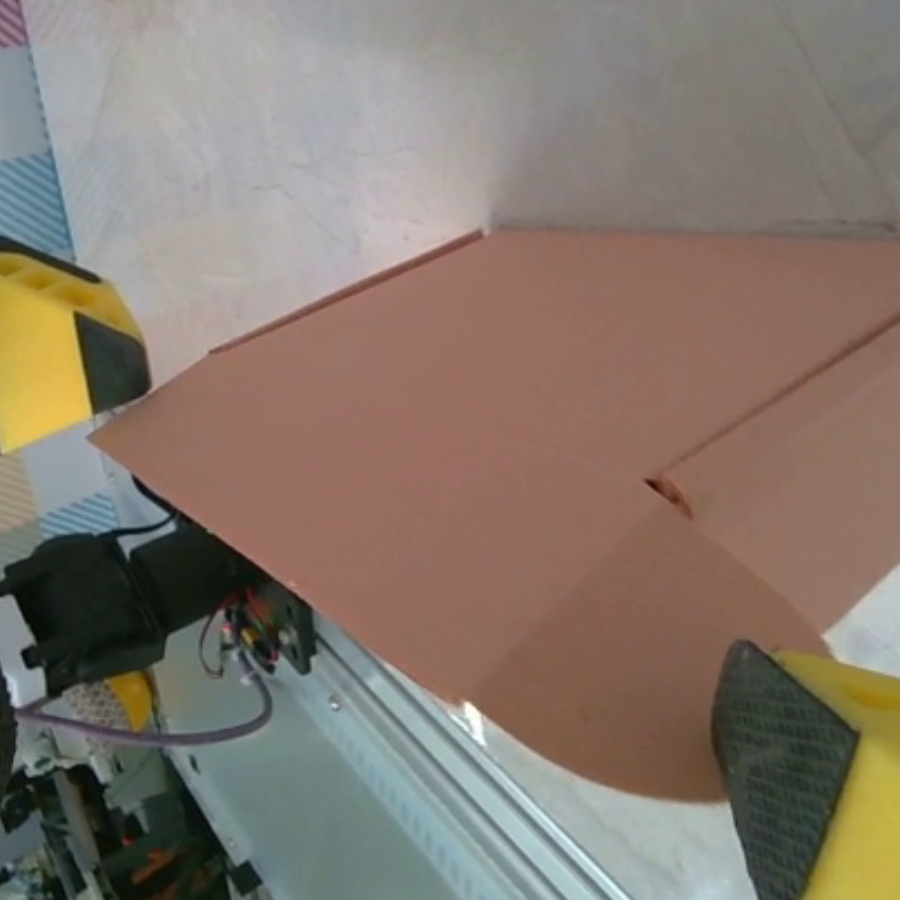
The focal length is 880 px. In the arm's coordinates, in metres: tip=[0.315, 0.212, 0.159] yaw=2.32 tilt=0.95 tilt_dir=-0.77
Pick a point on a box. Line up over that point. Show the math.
Box: at (607, 435)
Where the gripper would land: (589, 569)
Error right in the picture ≈ -0.022 m (measured in the arm's xy plane; from this camera angle, the point appears right of the landing spot)
Error up in the picture ≈ -0.003 m
Picture right, in the arm's axes = (cos(yaw), sin(yaw)) = (cos(2.32), sin(2.32)) = (-0.681, 0.732)
Picture up, in the arm's axes = (-sin(yaw), cos(yaw)) = (-0.732, -0.681)
Move = error right × picture right + error up × picture up = -0.022 × (-0.681, 0.732) + (-0.003) × (-0.732, -0.681) = (0.017, -0.014) m
New position = tip + move = (0.315, 0.212) + (0.017, -0.014) = (0.332, 0.198) m
Distance to move = √(0.017² + (-0.014)²) = 0.022 m
Lined up already (within 0.02 m)? 0.022 ≥ 0.02, so no
